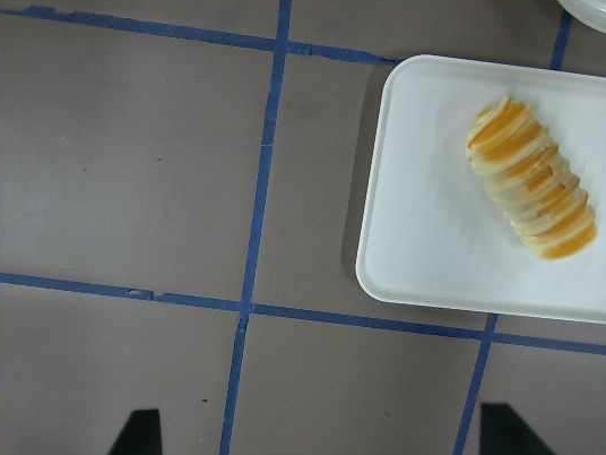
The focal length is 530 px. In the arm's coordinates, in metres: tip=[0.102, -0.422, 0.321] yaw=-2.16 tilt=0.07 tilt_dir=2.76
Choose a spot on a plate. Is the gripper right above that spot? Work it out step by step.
Plate: pixel (438, 245)
Spot straight below the gripper: (287, 228)
Gap right in the image ≈ 0.139 m
Gap up in the image ≈ -0.019 m
Image right, in the arm's axes = (cos(yaw), sin(yaw)) = (cos(-2.16), sin(-2.16)) = (-0.556, -0.831)
Image up, in the arm's axes = (-sin(yaw), cos(yaw)) = (0.831, -0.556)
Move = gap right × image right + gap up × image up = 0.139 × (-0.556, -0.831) + (-0.019) × (0.831, -0.556) = (-0.093, -0.105) m
Goal = tip + move = (0.102, -0.422) + (-0.093, -0.105) = (0.009, -0.527) m
Distance to move = √((-0.093)² + (-0.105)²) = 0.140 m
Lined up (within 0.02 m)? 0.140 ≥ 0.02, so no
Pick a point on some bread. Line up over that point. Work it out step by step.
Bread: pixel (513, 153)
Spot straight below the gripper: (287, 228)
Gap right in the image ≈ 0.185 m
Gap up in the image ≈ 0.066 m
Image right, in the arm's axes = (cos(yaw), sin(yaw)) = (cos(-2.16), sin(-2.16)) = (-0.556, -0.831)
Image up, in the arm's axes = (-sin(yaw), cos(yaw)) = (0.831, -0.556)
Move = gap right × image right + gap up × image up = 0.185 × (-0.556, -0.831) + 0.066 × (0.831, -0.556) = (-0.048, -0.190) m
Goal = tip + move = (0.102, -0.422) + (-0.048, -0.190) = (0.054, -0.612) m
Distance to move = √((-0.048)² + (-0.190)²) = 0.196 m
Already lined up (within 0.02 m)? 0.196 ≥ 0.02, so no
